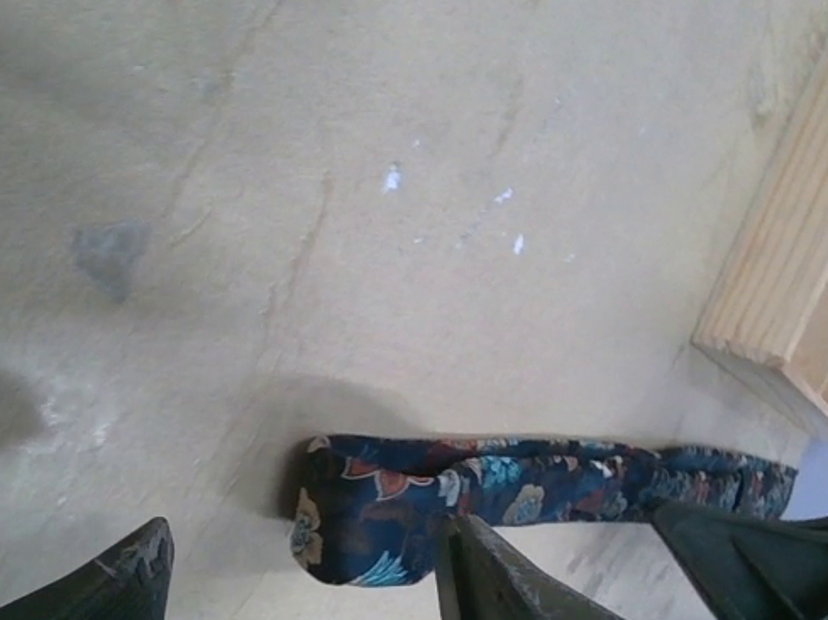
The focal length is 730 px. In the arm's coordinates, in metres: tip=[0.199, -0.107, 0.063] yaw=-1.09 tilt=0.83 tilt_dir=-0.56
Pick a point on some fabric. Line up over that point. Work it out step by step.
Fabric: at (383, 485)
Going straight down, the gripper lands at: (175, 438)
Gap right in the picture ≈ 0.041 m
Gap up in the picture ≈ -0.016 m
Picture right, in the arm's axes = (cos(yaw), sin(yaw)) = (cos(-1.09), sin(-1.09)) = (0.462, -0.887)
Picture up, in the arm's axes = (-sin(yaw), cos(yaw)) = (0.887, 0.462)
Move = gap right × picture right + gap up × picture up = 0.041 × (0.462, -0.887) + (-0.016) × (0.887, 0.462) = (0.005, -0.044) m
Goal = tip + move = (0.199, -0.107) + (0.005, -0.044) = (0.204, -0.151) m
Distance to move = √(0.005² + (-0.044)²) = 0.044 m
Lined up before moving (within 0.02 m)? 0.044 ≥ 0.02, so no
